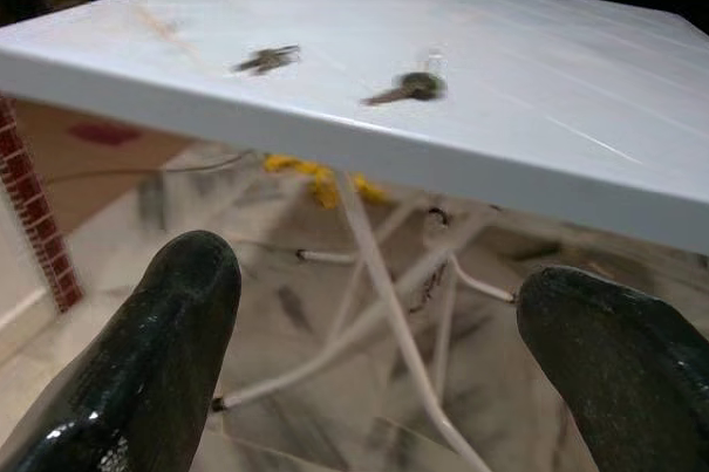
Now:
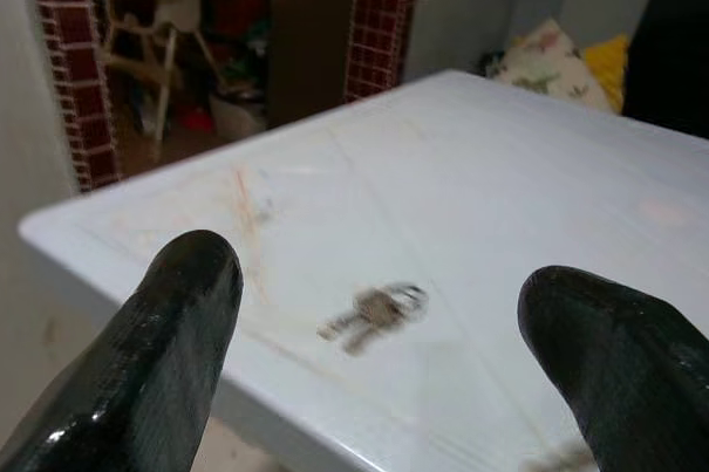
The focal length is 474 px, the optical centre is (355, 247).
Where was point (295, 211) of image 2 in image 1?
[195, 23]
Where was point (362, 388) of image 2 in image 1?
[272, 84]
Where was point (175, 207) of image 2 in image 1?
[100, 26]
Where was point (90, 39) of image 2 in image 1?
out of view
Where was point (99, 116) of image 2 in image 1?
out of view
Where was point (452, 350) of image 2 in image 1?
[321, 68]
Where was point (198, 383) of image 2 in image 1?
on the gripper
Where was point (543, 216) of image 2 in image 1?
[373, 16]
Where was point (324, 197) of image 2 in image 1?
[212, 16]
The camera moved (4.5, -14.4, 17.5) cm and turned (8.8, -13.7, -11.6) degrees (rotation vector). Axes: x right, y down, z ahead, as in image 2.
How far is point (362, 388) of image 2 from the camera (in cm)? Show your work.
In image 1: (272, 84)
Lens distortion: small
With the camera's turn undone = (272, 84) rotated by (-8.8, 13.7, 11.6) degrees = (412, 161)
Parallax in y = 161 - 388 = -227 px
Pixels from centre = 161 - 247 = -86 px
Depth = (focal length * move down - pixels from centre * move ahead) / parallax = (474 * (-14.4) - (-86) * 17.5) / (-227) = (-6825.6 - (-1505)) / (-227) = -5320.6 / (-227) = 23.4 cm
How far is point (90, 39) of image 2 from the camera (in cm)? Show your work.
In image 1: out of view, so can't triangulate
Depth: about 63.8 cm
